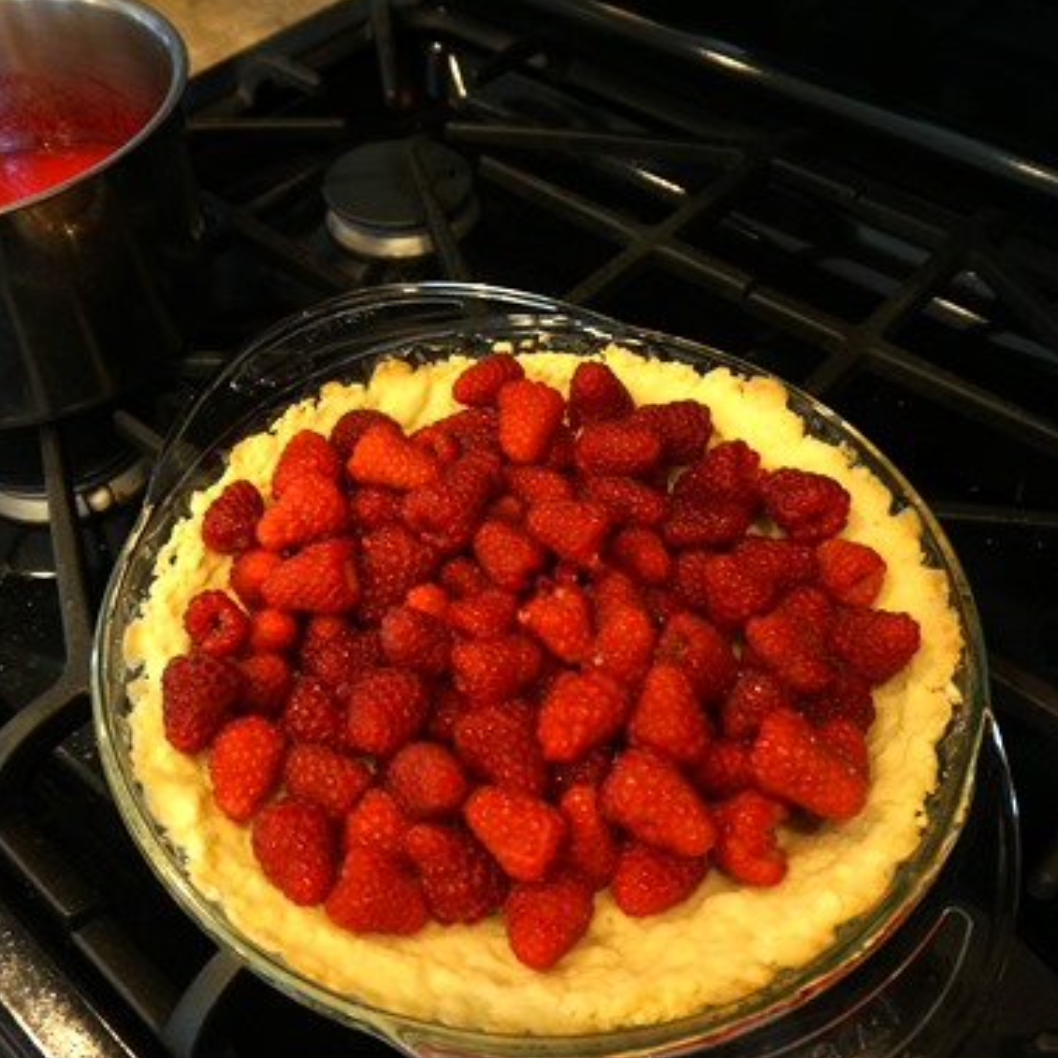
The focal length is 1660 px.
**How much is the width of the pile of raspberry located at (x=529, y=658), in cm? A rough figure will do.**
20 centimetres.

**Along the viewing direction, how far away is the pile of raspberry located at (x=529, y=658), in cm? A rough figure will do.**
44 centimetres.

